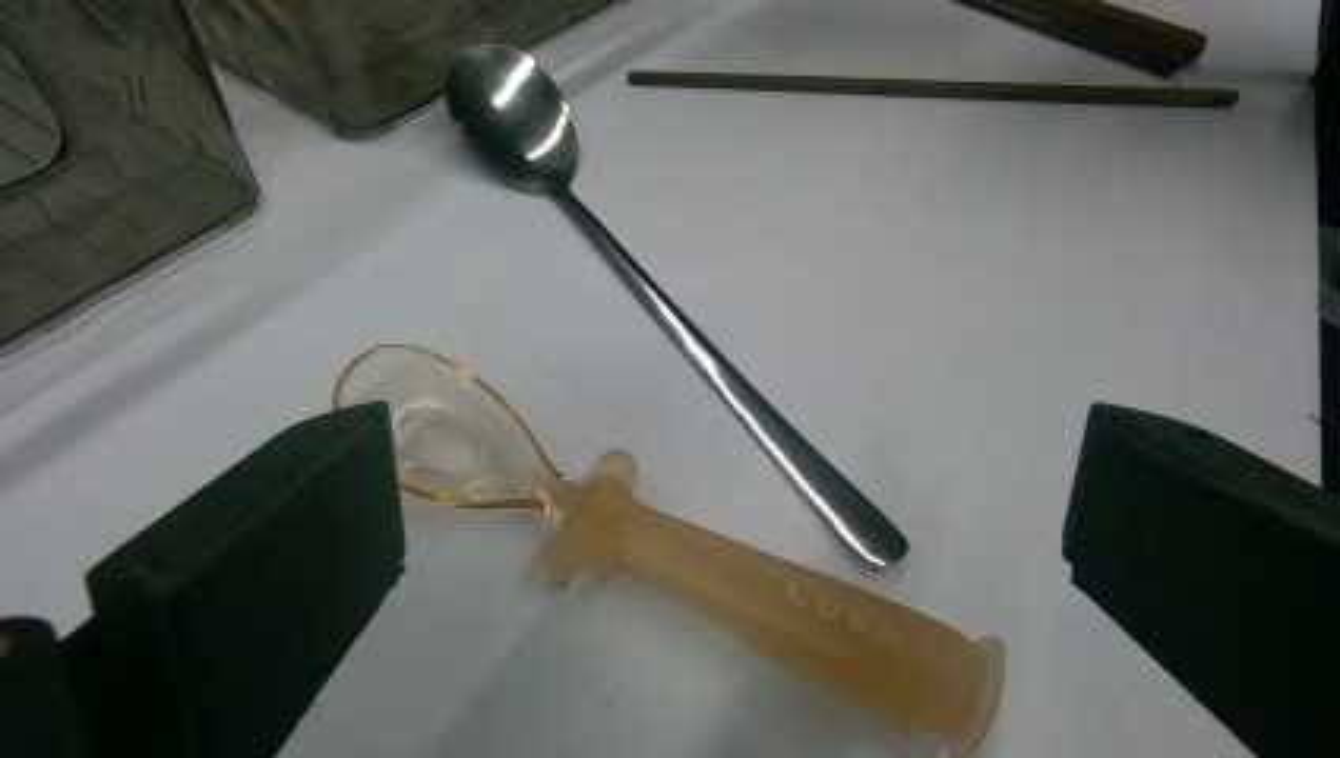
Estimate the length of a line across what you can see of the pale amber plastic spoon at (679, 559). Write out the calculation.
Physical size ≈ 14.1 cm
Opposite edges: (340, 386), (990, 719)
Size in the image = √((990 - 340)² + (719 - 386)²) = 730 px
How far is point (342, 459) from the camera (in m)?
0.072
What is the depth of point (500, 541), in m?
0.132
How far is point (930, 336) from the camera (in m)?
0.181
